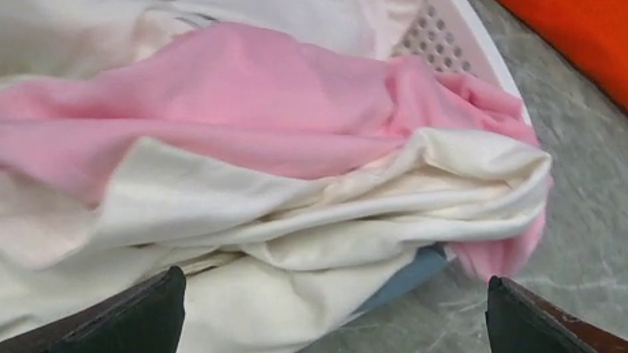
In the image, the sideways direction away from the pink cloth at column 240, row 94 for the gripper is right.
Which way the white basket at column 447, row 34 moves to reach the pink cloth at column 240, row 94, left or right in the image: left.
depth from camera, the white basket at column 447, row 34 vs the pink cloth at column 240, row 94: farther
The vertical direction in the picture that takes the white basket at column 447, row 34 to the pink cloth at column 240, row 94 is down.
